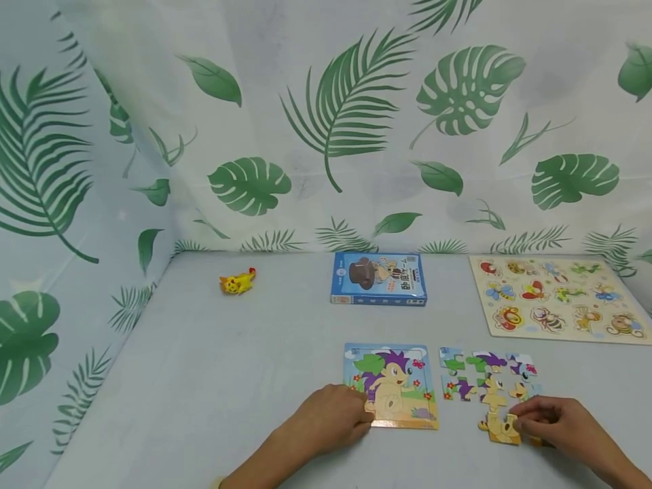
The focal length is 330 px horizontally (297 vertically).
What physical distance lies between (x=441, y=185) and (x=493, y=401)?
0.412 metres

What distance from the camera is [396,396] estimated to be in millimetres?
526

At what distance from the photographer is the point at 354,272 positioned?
2.260ft

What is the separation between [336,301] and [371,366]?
155mm

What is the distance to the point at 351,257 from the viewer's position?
0.715m

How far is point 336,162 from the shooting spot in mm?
591

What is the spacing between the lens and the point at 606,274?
2.237 feet

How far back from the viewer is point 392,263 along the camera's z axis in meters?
0.698

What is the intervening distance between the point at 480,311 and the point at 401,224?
0.251 metres

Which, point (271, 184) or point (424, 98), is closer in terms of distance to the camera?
point (424, 98)

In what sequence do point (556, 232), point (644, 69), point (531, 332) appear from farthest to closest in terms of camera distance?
point (556, 232) > point (531, 332) > point (644, 69)

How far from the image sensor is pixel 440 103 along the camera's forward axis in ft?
1.518

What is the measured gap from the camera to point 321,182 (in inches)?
24.76

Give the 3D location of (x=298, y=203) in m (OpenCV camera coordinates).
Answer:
(-0.055, -0.092, 0.672)

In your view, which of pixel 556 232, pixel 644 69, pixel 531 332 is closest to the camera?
pixel 644 69

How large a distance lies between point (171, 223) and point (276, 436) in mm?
530

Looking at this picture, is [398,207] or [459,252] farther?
[459,252]

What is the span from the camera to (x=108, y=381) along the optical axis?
575 millimetres

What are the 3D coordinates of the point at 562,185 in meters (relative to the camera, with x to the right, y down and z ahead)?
(0.438, -0.121, 0.583)

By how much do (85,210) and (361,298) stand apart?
48.1cm

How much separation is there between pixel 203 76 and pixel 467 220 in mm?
540

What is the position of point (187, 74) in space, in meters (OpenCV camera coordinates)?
(-0.192, -0.262, 0.467)

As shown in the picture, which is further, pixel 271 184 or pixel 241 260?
pixel 241 260
